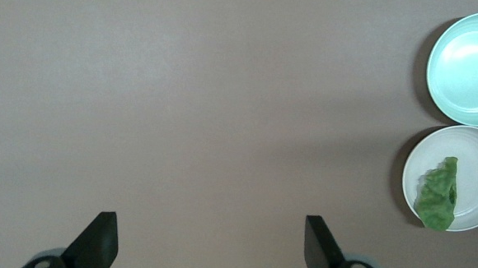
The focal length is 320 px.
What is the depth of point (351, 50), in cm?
57.2
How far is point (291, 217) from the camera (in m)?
0.609
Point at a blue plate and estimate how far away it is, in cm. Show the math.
Pixel: (461, 59)
Edge pixels: (459, 20), (459, 122)
Apparent size = 122 − 20 = 102 px
Real size ≈ 17.9 cm
Distance = focal length × real size / apparent size = 320 × 17.9 / 102 = 56.2 cm
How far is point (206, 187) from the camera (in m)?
0.605
